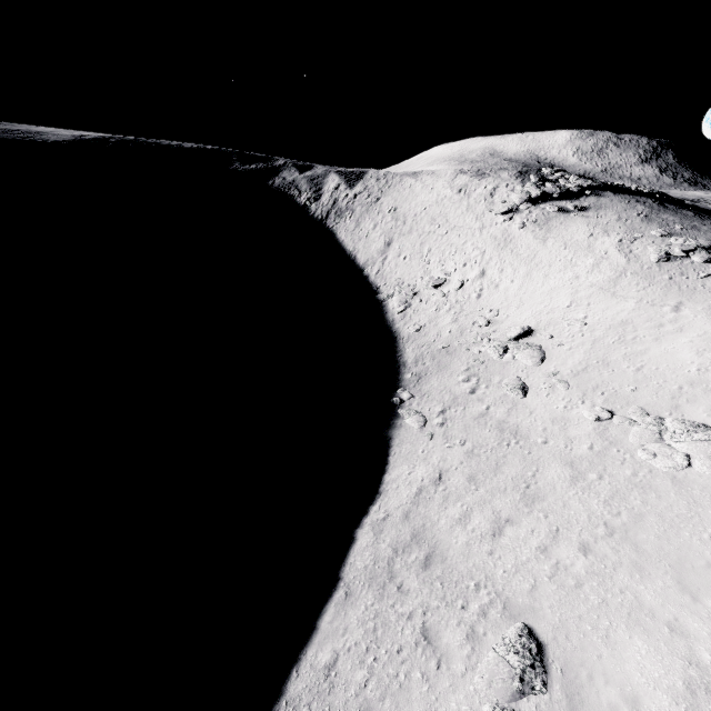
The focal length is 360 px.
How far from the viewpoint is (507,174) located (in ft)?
122

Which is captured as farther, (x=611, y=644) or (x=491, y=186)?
(x=491, y=186)

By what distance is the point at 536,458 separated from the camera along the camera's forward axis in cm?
1386

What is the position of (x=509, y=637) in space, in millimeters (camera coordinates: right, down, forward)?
(3513, 6430, 8117)

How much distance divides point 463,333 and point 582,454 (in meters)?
12.0

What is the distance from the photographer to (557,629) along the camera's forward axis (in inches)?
323

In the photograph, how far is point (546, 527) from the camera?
10953 mm

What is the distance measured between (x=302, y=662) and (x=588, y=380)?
655 inches

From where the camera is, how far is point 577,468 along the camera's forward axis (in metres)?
12.9

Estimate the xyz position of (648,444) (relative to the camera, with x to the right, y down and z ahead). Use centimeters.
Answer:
(1067, 326, 1296)

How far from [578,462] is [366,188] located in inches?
1443

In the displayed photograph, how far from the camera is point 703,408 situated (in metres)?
13.8

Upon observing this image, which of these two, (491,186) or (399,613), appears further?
(491,186)

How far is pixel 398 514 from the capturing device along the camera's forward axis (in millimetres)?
12391

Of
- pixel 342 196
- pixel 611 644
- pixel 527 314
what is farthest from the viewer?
pixel 342 196

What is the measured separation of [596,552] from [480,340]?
14.6 meters

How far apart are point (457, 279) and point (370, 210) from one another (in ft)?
48.2

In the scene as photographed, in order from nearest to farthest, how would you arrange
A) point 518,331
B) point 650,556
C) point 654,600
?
point 654,600, point 650,556, point 518,331

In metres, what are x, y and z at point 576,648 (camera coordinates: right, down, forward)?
(4.82, 6.40, 7.78)

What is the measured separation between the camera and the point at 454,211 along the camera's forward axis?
34.4 meters

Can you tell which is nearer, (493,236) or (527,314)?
(527,314)

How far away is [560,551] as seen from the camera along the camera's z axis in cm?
1007

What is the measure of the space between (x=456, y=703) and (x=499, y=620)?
2169mm
